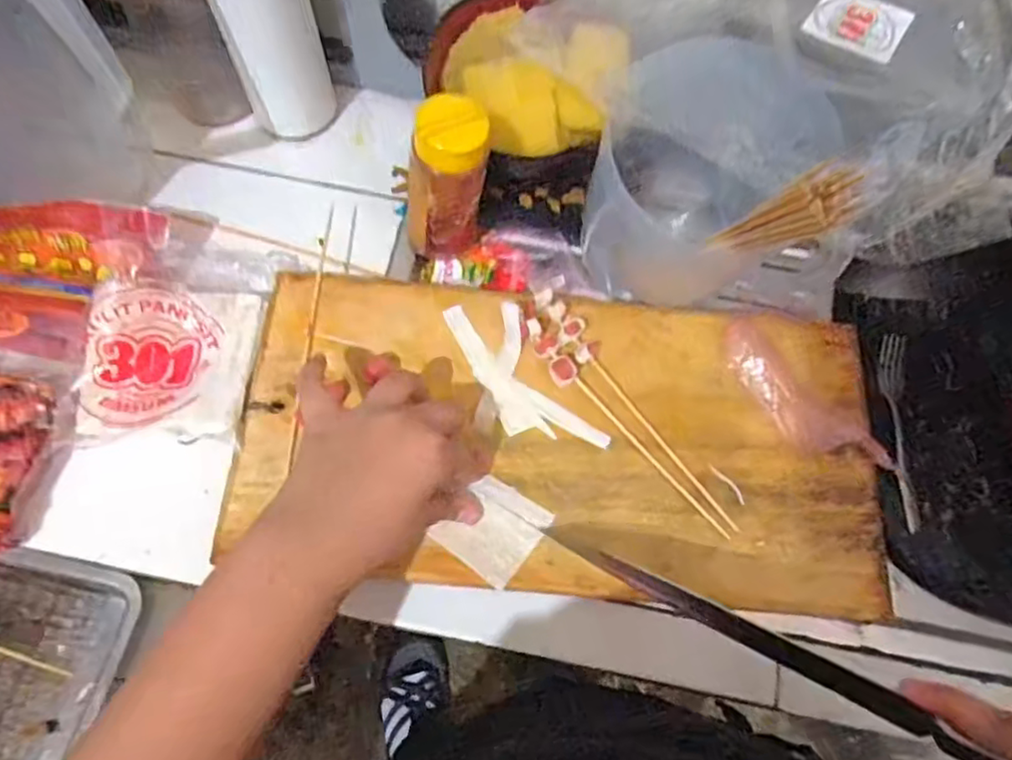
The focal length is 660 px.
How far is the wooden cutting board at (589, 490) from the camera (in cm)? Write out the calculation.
Edges: (241, 413), (874, 477)
Physical size: about 39.7 cm
Size in pixels = sqrt((874 - 241)^2 + (477 - 413)^2) = 636 px
Distance = focal length * physical size / size in pixels = 660 * 39.7 / 636 = 41.2 cm
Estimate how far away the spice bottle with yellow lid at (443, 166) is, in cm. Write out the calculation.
Edges: (453, 93), (438, 258)
Physical size: about 10.8 cm
Size in pixels = sqrt((453 - 438)^2 + (258 - 93)^2) = 166 px
Distance = focal length * physical size / size in pixels = 660 * 10.8 / 166 = 42.9 cm
